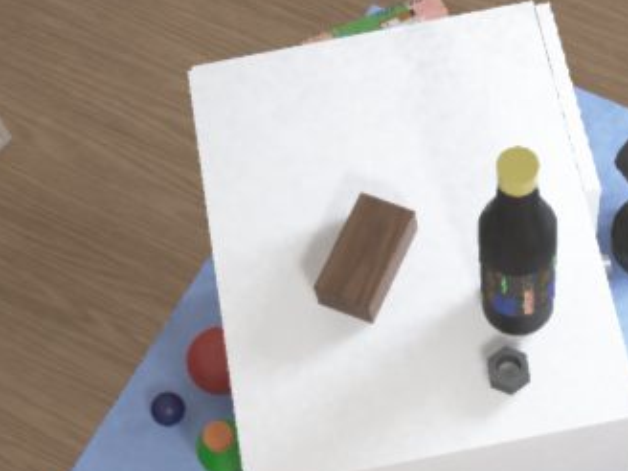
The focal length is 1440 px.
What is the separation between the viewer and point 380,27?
1.50 metres

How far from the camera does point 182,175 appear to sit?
9.543ft

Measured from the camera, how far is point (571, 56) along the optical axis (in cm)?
291.9

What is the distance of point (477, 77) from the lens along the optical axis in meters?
1.28

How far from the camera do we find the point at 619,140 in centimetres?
174.7
